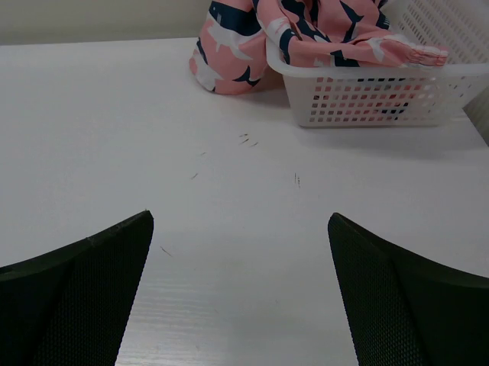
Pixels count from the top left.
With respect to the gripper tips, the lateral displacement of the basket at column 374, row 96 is 0.139 meters right.
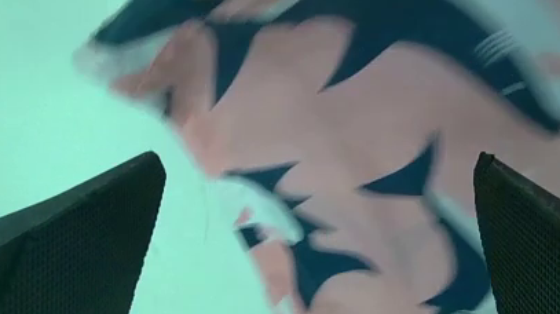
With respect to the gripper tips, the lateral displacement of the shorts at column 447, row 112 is 0.051 meters right.
